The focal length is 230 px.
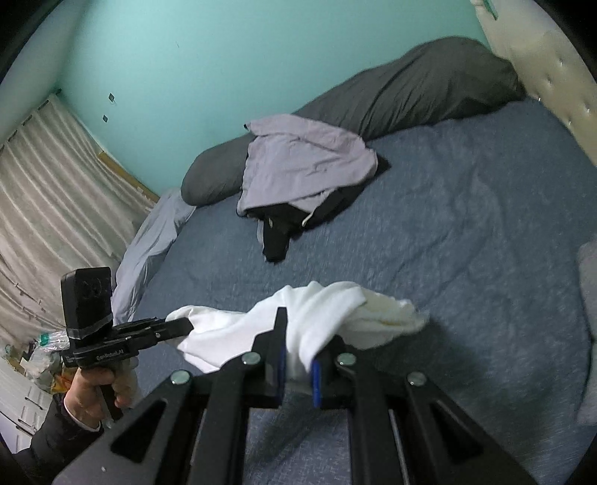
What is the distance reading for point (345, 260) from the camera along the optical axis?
20.30 inches

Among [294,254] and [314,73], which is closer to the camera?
[294,254]

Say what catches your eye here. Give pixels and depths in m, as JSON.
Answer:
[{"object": "long dark grey pillow", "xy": [422, 90], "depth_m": 0.510}, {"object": "turquoise wall", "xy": [224, 67], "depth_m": 0.839}, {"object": "pale lilac garment", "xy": [302, 160], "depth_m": 0.684}]

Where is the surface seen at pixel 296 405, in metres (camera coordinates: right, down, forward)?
(0.001, 0.288, 0.366)

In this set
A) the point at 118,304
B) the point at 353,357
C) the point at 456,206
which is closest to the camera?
the point at 353,357

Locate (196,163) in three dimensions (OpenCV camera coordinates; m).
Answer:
(-0.608, -0.548, 1.217)

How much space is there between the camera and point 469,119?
490 millimetres

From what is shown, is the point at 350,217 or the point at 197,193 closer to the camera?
the point at 350,217

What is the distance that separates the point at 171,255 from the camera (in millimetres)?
1197

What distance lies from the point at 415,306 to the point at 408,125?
24.69 inches

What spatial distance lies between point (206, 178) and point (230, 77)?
23.16 inches

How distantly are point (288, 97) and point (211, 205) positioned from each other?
2.478 feet

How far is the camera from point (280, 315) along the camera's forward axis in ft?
0.390

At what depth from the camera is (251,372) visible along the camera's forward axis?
77mm

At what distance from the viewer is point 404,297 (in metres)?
0.385

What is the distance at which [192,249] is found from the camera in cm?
107.3

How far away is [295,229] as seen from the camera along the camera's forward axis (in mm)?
639

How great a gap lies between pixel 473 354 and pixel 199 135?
162.7 centimetres
